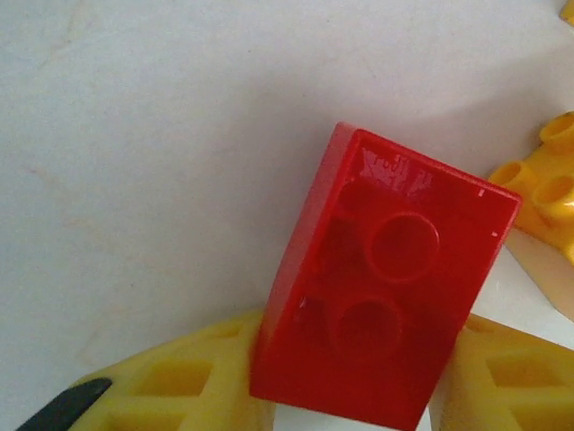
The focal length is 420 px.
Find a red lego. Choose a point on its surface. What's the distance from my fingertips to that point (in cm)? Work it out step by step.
Where the fingertips would meet: at (351, 331), depth ≈ 9.4 cm
Red lego: at (400, 233), depth ≈ 6.8 cm
Forward = object depth − fingertip depth = 6.8 − 9.4 = -2.6 cm
Right of the fingertips ≈ 0.7 cm
Down from the fingertips ≈ -2.5 cm
Total distance = √(forward² + right² + down²) = √((-2.6)² + 0.7² + (-2.5)²) = 3.7 cm
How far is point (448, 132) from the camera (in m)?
0.094
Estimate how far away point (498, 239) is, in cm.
7.1
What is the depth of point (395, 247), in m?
0.068
